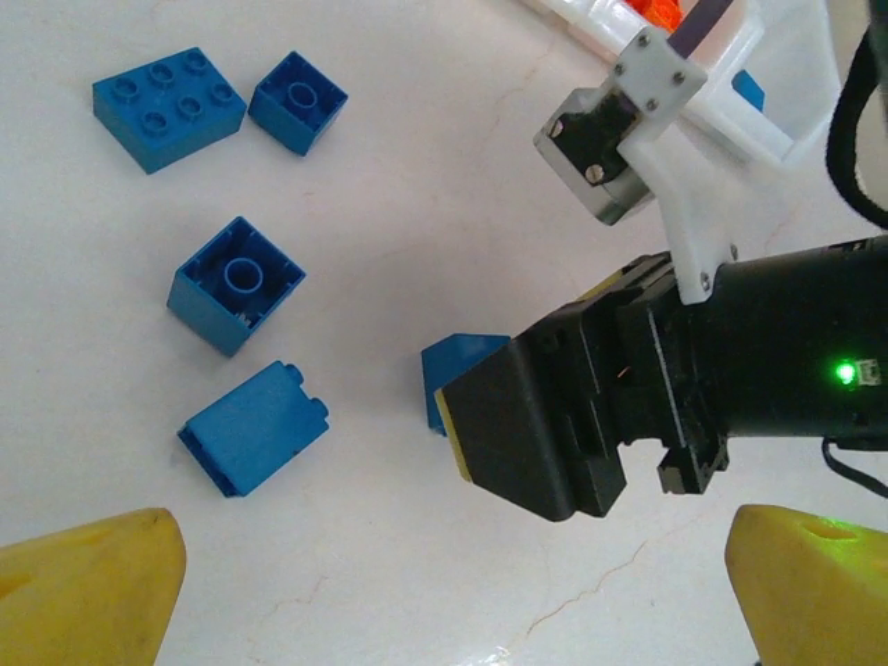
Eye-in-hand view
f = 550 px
Compared with the left side of the image, does the right side show more or less of the blue brick at (x=229, y=287)?
Less.

Would lifting the blue lego at (x=168, y=107) straight up in the picture leave it on the left side of the image?
Yes.

